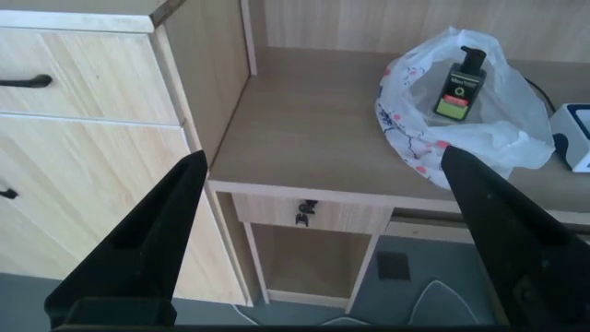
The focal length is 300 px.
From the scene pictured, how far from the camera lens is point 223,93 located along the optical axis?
1.731 ft

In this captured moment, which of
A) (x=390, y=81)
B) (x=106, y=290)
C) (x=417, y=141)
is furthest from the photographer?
(x=390, y=81)

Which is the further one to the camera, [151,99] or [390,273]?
[390,273]

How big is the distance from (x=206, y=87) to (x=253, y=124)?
0.135 metres

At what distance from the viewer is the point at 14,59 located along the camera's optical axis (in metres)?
0.357

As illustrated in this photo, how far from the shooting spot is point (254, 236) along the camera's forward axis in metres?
0.674

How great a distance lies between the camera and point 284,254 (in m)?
0.965

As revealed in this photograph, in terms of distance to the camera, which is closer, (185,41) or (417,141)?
(185,41)

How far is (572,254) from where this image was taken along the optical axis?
0.075 metres

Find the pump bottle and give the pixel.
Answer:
(458,87)

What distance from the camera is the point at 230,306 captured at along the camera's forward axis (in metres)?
0.982

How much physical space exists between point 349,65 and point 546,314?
0.685 metres

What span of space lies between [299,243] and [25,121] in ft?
2.465

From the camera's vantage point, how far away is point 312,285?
36.19 inches

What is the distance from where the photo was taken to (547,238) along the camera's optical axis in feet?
0.273

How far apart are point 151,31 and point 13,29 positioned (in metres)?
0.162

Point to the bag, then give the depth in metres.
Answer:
[479,111], 0.576 metres

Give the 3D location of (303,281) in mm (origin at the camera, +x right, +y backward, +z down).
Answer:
(22, -924, 327)

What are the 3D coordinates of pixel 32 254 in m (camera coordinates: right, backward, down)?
(-0.710, -0.806, 0.212)
